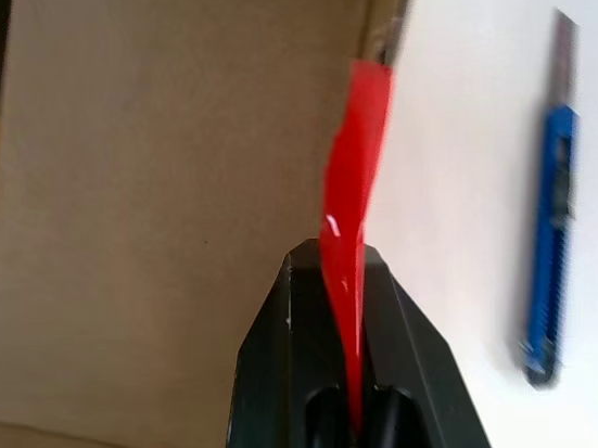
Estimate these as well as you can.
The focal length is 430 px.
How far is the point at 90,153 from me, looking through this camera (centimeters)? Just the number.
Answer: 16.4
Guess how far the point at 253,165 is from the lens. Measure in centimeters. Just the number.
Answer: 16.4
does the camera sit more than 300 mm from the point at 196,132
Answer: no
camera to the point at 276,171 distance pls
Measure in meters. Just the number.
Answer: 0.163
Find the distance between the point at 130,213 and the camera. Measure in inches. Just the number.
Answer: 6.6
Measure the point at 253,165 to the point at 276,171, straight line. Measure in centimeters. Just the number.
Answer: 0.9
